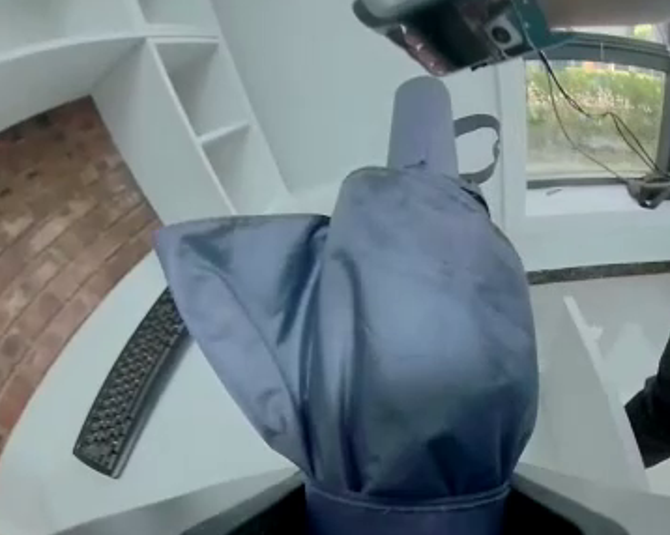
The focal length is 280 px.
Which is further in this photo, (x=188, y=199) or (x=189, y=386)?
(x=188, y=199)

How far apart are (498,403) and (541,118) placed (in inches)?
74.76

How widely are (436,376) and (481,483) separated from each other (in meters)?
0.037

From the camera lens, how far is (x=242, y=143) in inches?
33.83

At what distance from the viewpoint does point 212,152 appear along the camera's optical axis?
0.885 metres

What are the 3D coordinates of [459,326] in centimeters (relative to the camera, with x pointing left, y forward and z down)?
(-3.3, 7.0, 1.5)

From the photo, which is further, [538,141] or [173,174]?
[538,141]

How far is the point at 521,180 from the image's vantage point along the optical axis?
987 mm

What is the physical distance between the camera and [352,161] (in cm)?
112.3

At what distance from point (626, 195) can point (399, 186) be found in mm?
1678

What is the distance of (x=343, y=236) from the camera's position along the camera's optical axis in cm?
9.1

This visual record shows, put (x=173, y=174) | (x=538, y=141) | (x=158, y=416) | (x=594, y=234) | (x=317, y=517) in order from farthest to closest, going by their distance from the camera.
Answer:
1. (x=538, y=141)
2. (x=594, y=234)
3. (x=173, y=174)
4. (x=158, y=416)
5. (x=317, y=517)

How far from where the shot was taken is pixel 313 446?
75 mm

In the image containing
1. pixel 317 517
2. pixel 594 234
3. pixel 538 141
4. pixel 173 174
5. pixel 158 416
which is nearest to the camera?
pixel 317 517

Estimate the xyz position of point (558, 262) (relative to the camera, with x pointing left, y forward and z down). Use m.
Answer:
(-1.044, 1.104, -0.073)

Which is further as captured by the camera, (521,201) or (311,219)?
(521,201)

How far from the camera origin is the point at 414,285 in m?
0.076

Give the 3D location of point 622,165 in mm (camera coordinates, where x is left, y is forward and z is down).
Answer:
(-1614, 1169, -725)

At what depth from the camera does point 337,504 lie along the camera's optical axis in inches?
2.57

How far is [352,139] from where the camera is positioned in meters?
1.079

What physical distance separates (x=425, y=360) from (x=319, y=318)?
1.29 inches

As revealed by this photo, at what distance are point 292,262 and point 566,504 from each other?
11.2cm

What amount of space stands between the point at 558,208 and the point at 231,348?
1.418 m
